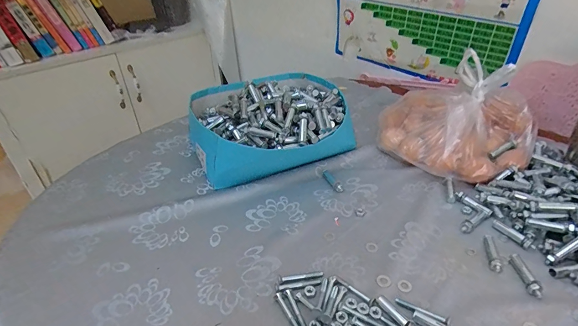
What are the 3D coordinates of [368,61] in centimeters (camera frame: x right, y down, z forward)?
(22.0, -27.9, 92.7)

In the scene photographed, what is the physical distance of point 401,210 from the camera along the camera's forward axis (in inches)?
19.62

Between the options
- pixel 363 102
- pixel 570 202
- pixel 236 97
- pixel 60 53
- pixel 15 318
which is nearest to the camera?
pixel 15 318

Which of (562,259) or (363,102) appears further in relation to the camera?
(363,102)

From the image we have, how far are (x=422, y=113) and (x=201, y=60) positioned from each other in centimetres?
103.9

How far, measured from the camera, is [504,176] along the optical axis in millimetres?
524

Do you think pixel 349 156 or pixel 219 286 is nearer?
pixel 219 286

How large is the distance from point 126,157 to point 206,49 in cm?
85.2

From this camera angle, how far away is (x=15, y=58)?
99.1cm

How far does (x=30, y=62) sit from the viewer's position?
97.3 cm

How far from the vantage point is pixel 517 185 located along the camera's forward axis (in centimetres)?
49.7

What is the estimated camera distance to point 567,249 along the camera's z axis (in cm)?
41.2

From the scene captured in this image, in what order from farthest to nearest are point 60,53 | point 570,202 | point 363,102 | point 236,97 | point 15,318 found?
point 60,53 → point 363,102 → point 236,97 → point 570,202 → point 15,318

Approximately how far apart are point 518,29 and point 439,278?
20.78 inches

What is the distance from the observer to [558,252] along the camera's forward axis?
41.3 cm

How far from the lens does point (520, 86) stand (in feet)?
2.208

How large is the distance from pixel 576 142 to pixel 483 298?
1.037ft

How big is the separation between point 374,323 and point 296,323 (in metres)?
0.083

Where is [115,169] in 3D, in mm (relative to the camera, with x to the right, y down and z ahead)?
(-311, 12, 604)

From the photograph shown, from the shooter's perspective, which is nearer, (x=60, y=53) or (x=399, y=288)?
(x=399, y=288)

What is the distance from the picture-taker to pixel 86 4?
1083 millimetres

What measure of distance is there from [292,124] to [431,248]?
267 millimetres

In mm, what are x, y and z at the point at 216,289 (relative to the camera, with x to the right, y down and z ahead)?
(-87, 151, 404)
